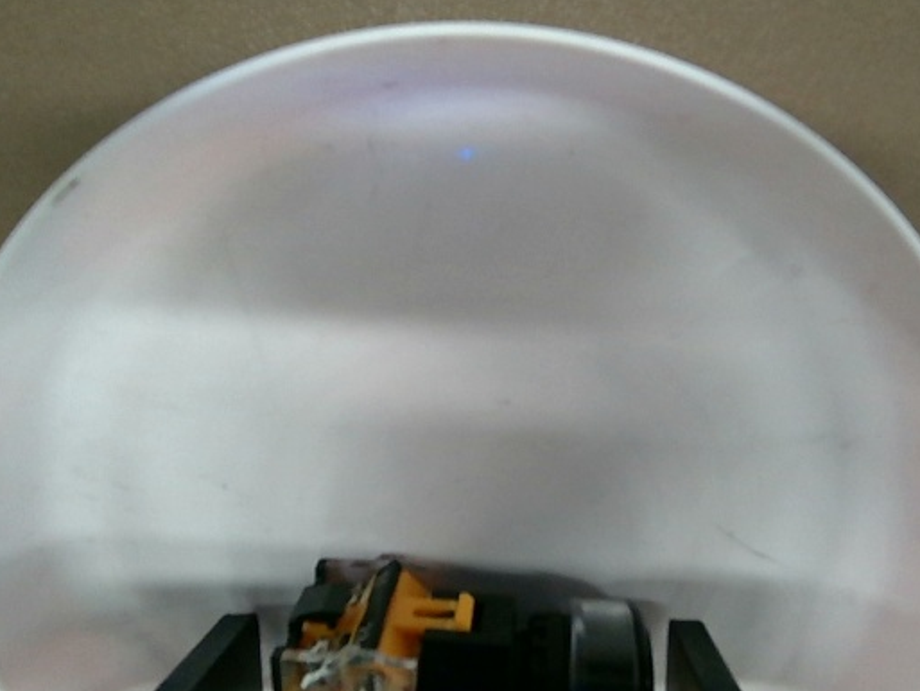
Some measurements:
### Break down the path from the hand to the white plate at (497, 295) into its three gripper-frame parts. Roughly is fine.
Move the gripper 1 cm to the right, 8 cm up and 3 cm back.

